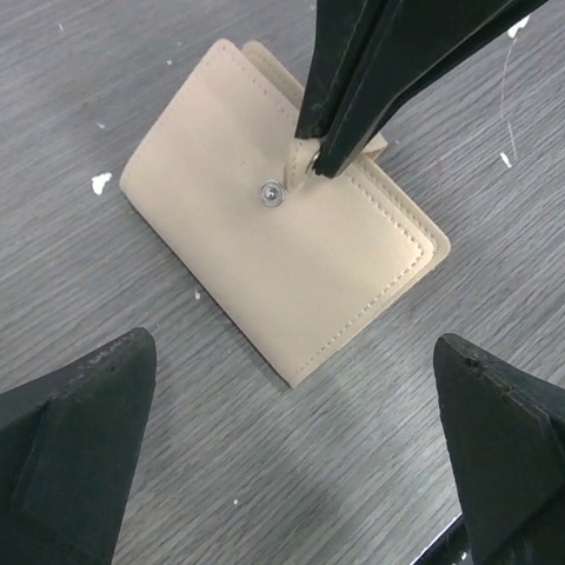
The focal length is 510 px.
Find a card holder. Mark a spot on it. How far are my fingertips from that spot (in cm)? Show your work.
Where the fingertips would meet: at (293, 346), depth ~ 14.9 cm
Card holder: at (307, 264), depth ~ 17.0 cm
Ahead = object depth - fingertip depth = 17.0 - 14.9 = 2.1 cm
Right of the fingertips ~ 0.4 cm
Down from the fingertips ~ -2.5 cm
Distance = sqrt(ahead**2 + right**2 + down**2) = sqrt(2.1**2 + 0.4**2 + (-2.5)**2) = 3.3 cm
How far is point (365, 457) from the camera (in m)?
0.191
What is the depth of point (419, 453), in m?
0.194
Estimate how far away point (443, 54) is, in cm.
9.7
